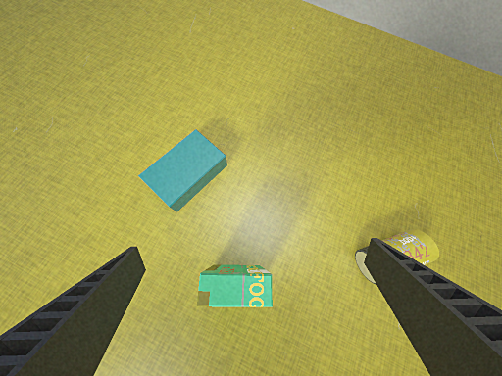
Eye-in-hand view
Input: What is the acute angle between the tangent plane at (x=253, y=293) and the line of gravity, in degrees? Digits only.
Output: 90
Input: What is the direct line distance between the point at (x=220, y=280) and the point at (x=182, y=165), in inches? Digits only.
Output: 3.7
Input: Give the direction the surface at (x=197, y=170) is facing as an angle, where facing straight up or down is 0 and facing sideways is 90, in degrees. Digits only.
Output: 1
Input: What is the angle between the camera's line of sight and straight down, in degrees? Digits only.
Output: 18
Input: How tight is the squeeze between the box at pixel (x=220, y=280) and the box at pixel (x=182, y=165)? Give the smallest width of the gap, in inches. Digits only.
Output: 2.1
